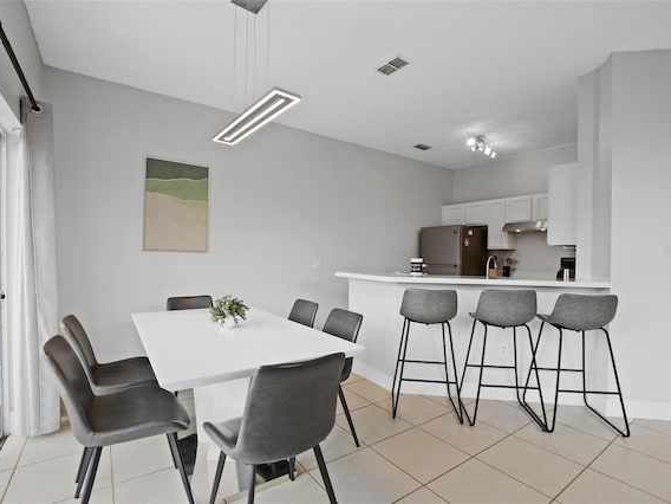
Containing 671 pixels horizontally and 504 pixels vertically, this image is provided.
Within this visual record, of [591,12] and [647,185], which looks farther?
[647,185]

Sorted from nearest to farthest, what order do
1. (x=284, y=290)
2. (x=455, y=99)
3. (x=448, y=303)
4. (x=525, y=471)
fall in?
1. (x=525, y=471)
2. (x=448, y=303)
3. (x=455, y=99)
4. (x=284, y=290)

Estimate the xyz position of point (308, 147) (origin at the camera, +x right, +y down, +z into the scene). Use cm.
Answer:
(-34, -132, 459)

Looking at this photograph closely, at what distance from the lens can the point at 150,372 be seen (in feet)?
7.80

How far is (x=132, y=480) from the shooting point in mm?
2019

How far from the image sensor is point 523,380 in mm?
3253

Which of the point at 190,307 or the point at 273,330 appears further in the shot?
the point at 190,307

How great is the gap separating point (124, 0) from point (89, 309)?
7.85 ft

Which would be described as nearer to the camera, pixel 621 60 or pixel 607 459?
pixel 607 459

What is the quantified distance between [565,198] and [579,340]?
4.35 feet

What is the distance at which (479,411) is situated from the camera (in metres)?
3.01

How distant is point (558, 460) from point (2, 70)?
12.8 ft

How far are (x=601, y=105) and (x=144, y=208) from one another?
410cm

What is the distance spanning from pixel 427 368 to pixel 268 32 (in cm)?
301

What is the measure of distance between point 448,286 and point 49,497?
305cm

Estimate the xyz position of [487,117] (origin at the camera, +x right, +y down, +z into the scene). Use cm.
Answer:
(169, -150, 412)

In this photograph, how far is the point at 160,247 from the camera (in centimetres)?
347

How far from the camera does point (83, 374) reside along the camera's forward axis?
184 centimetres

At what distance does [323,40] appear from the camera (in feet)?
8.85

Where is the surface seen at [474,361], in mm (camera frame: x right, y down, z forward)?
(1249, 986, 3325)

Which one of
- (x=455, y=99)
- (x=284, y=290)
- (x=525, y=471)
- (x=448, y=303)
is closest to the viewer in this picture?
(x=525, y=471)

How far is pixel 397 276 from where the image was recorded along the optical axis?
351 centimetres

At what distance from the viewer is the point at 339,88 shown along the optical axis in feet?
11.3
